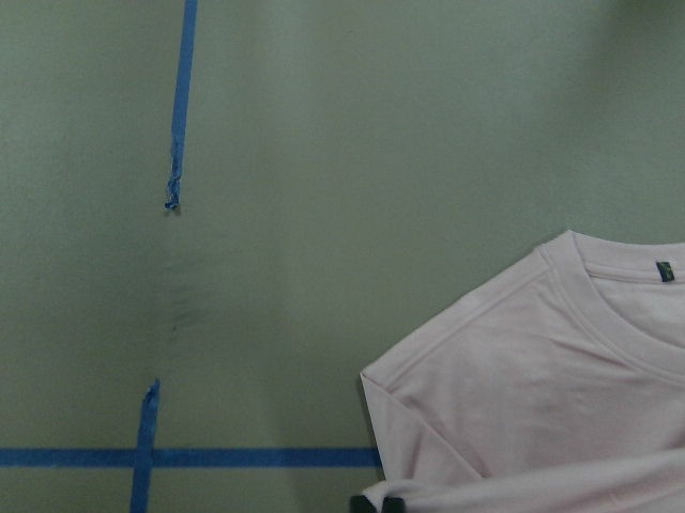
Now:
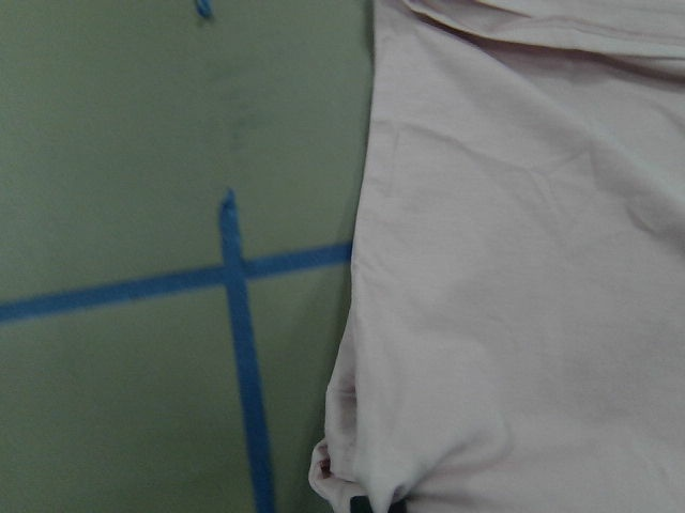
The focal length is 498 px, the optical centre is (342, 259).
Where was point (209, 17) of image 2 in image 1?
[175, 209]
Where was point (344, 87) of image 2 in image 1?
[274, 296]
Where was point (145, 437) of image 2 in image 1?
out of view
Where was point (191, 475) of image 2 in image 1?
out of view
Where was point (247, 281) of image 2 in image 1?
[153, 469]
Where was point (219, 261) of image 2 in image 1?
[134, 445]
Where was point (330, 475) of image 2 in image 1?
out of view
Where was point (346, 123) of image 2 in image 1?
[267, 332]
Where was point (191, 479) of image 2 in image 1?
out of view
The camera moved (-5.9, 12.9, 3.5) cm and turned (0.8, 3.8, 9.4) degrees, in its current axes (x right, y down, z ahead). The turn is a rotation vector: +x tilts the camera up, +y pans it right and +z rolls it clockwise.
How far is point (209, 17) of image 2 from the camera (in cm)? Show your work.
Match in image 1: (175, 209)
Lens distortion: small
Without the rotation = (175, 209) rotated by (-0.8, -3.8, -9.4) degrees = (132, 246)
Disparity in y = 246 - 17 = 229 px
Pixels from centre = 246 - 259 = -13 px
Depth = (focal length * move down - pixels from centre * move ahead) / disparity = (498 * 12.9 - (-13) * 3.5) / 229 = (6424.2 - (-45.5)) / 229 = 6469.7 / 229 = 28.3 cm
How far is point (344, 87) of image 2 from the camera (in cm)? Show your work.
Match in image 1: (274, 296)
Lens distortion: small
Without the rotation = (274, 296) rotated by (-0.8, -3.8, -9.4) degrees = (248, 317)
Disparity in y = 317 - 87 = 230 px
Pixels from centre = 317 - 259 = 58 px
Depth = (focal length * move down - pixels from centre * move ahead) / disparity = (498 * 12.9 - 58 * 3.5) / 230 = (6424.2 - 203) / 230 = 6221.2 / 230 = 27.0 cm
